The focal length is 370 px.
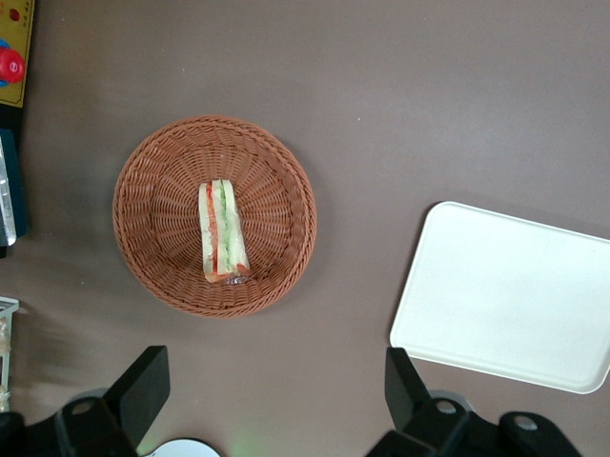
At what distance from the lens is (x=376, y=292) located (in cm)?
60.2

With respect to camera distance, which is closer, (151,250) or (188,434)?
(151,250)

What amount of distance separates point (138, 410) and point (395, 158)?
0.505 m

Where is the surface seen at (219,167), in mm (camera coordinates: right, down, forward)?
(-131, -99, 550)

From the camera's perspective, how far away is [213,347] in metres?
0.625

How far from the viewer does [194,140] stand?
53.0 cm

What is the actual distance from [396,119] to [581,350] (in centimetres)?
49.9

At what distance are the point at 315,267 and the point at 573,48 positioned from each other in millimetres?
489

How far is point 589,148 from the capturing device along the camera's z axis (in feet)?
1.809

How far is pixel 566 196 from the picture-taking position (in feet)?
1.859

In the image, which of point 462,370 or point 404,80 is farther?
point 462,370

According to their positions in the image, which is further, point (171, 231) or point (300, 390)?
point (300, 390)

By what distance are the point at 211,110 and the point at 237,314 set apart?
30.5 cm

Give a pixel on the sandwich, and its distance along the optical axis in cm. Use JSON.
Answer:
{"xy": [222, 233], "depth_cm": 49.3}

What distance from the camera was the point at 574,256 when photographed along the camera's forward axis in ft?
1.917

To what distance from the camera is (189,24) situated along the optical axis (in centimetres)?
52.2

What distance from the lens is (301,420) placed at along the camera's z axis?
2.141ft

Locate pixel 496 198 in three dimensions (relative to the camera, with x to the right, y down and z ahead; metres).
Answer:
(0.291, -0.054, 0.568)
